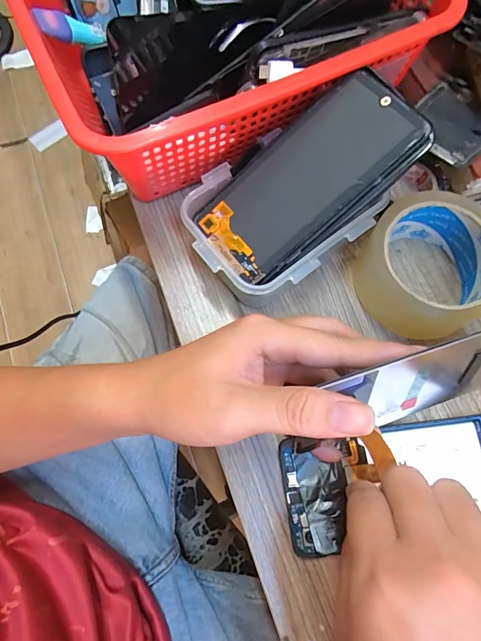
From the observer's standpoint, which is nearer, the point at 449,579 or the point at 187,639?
the point at 449,579

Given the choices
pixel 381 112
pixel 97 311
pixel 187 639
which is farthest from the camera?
pixel 97 311

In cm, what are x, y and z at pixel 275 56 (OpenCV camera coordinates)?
(2.2, -16.9, 24.7)

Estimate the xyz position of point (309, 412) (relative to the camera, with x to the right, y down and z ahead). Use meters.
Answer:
(0.032, 0.043, 0.181)

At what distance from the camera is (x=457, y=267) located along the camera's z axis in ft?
1.030

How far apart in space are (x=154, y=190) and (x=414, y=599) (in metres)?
0.302

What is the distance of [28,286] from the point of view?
1.089m

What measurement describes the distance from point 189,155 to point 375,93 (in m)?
0.134

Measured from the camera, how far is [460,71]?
0.324 m

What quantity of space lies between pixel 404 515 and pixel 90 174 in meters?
0.936

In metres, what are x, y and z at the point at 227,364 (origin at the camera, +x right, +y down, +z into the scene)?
(-0.007, 0.024, 0.211)

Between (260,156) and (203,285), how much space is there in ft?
0.343

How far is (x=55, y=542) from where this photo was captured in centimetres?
31.0

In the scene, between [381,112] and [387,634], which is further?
[381,112]

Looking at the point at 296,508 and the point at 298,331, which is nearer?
the point at 298,331

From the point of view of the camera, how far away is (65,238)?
3.865 feet

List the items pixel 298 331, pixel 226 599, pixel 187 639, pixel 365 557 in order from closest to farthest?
pixel 365 557 < pixel 298 331 < pixel 187 639 < pixel 226 599

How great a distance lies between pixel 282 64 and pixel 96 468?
397 millimetres

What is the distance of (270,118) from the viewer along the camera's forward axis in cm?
28.2

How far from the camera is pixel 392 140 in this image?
248 mm

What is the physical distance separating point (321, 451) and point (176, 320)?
142 millimetres

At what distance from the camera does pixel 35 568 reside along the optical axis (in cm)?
29.8

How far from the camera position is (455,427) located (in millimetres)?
270
